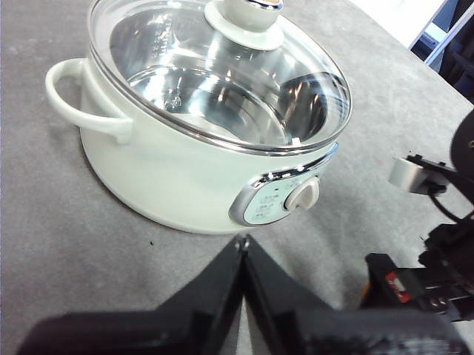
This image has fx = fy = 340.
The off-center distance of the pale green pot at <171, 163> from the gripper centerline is 0.05 m to the left.
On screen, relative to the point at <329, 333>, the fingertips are higher.
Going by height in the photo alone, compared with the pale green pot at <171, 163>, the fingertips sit lower.
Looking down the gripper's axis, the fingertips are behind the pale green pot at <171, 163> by 0.12 m.
